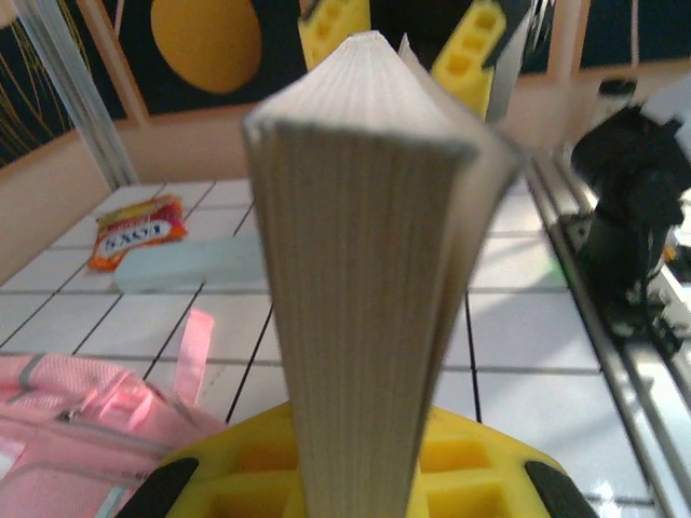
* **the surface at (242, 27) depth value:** 0.653 m
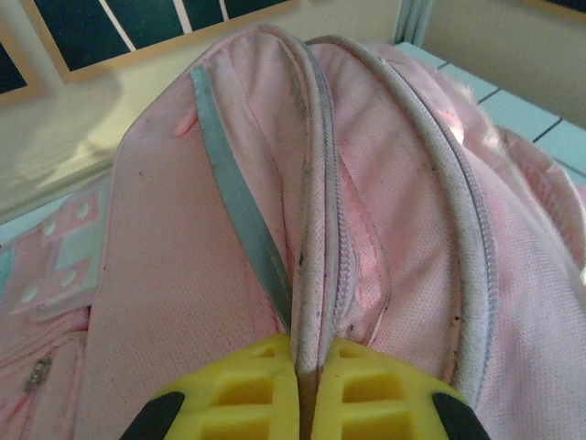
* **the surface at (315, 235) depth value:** 0.089 m
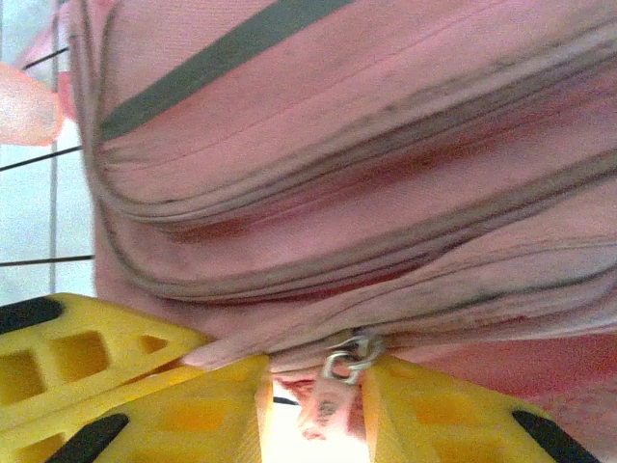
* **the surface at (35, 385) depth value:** 0.083 m
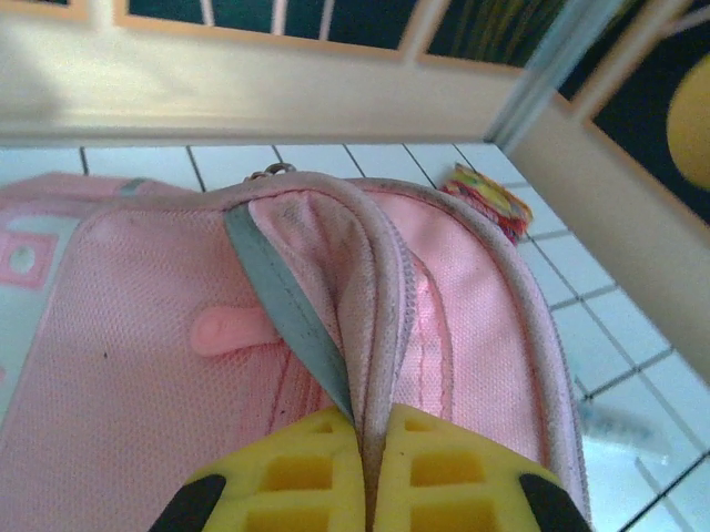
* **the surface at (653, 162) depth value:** 0.589 m
